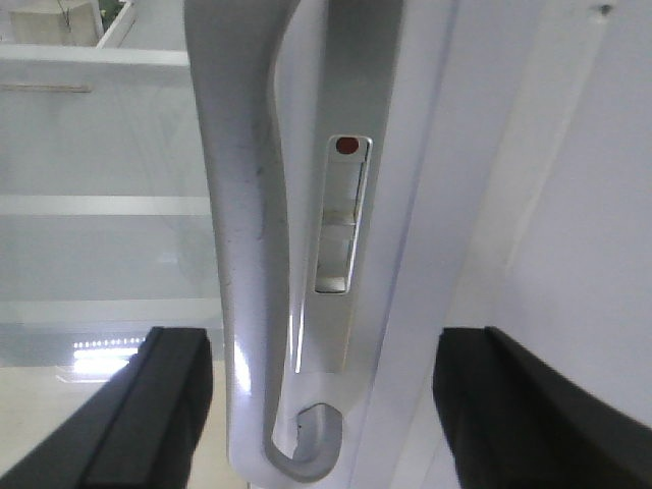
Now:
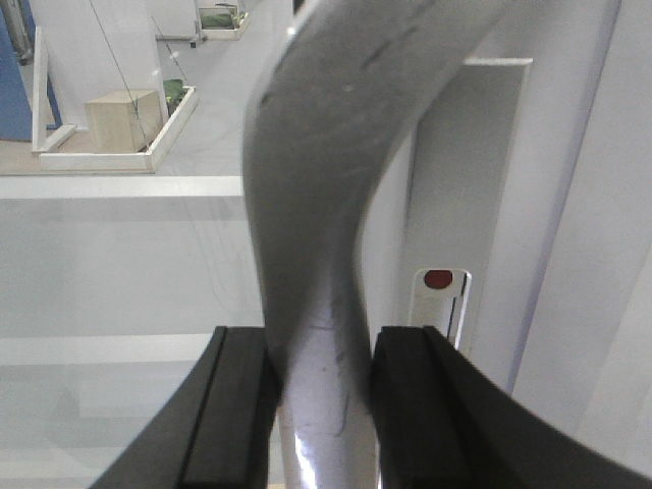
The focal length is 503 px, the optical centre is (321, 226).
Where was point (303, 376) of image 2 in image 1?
[233, 177]
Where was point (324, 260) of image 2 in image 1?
[246, 79]
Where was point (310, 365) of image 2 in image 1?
[238, 168]
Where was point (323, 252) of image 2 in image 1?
[245, 72]
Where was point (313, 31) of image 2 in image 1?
out of view
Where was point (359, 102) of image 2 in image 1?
out of view
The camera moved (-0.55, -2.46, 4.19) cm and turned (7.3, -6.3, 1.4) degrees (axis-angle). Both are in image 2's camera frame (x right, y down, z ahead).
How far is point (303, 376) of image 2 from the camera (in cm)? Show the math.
In image 1: (233, 177)
Lens distortion: small
With the camera's turn undone = (233, 177) rotated by (-7.3, 6.3, -1.4) degrees = (289, 243)
Disparity in y = 243 - 376 = -133 px
Pixels from centre = 243 - 226 = 17 px
Depth = (focal length * move down - pixels from centre * move ahead) / disparity = (503 * (-2.46) - 17 * 4.19) / (-133) = (-1237.38 - 71.23) / (-133) = -1308.61 / (-133) = 9.8 cm
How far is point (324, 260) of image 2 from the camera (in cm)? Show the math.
In image 1: (246, 79)
Lens distortion: small
With the camera's turn undone = (246, 79) rotated by (-7.3, 6.3, -1.4) degrees = (301, 149)
Disparity in y = 149 - 260 = -111 px
Pixels from centre = 149 - 226 = -77 px
Depth = (focal length * move down - pixels from centre * move ahead) / disparity = (503 * (-2.46) - (-77) * 4.19) / (-111) = (-1237.38 - (-322.63)) / (-111) = -914.75 / (-111) = 8.2 cm
